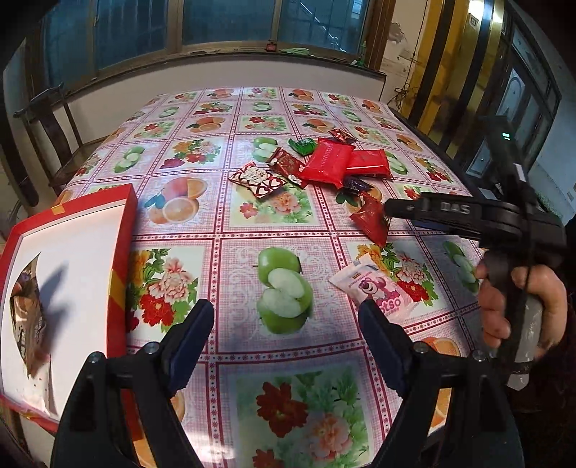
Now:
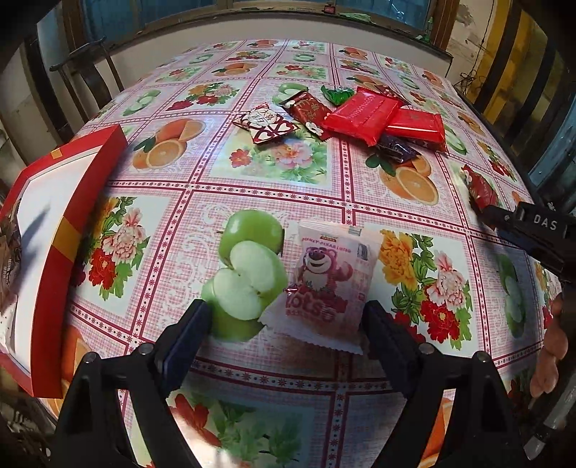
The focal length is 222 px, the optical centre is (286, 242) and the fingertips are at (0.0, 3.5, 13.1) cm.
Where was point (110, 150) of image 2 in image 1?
[130, 207]
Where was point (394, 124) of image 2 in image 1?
[350, 166]
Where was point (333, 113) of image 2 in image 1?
[306, 165]
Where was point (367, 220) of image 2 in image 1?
[347, 241]
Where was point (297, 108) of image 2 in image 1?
[279, 164]
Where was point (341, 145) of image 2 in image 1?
[316, 190]
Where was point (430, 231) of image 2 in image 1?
[390, 239]
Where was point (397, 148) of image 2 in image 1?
[355, 186]
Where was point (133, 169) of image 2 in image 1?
[154, 225]
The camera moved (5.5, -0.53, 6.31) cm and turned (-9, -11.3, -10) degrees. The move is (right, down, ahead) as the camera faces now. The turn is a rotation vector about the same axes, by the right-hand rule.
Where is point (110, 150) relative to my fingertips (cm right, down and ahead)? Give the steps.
Same point in image 1: (130, 207)
Lens distortion: too large to triangulate
Estimated depth ~ 15.3 cm
Right of the camera ~ -17.5 cm
Down from the camera ~ -9.0 cm
From the fingertips = (right, down, depth) - fingertips = (-17.5, -9.0, 15.3) - (0.0, 3.5, 13.1) = (-17.5, -12.5, 2.2) cm
Would closing now pinch that exact spot? no
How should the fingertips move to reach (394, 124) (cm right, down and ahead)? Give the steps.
Same point in image 1: (350, 166)
Lens distortion: too large to triangulate
Estimated depth ~ 19.0 cm
Right of the camera ~ 11.3 cm
Down from the camera ~ -12.4 cm
From the fingertips = (right, down, depth) - fingertips = (11.3, -12.4, 19.0) - (0.0, 3.5, 13.1) = (11.3, -15.9, 5.9) cm
Would closing now pinch that exact spot? no
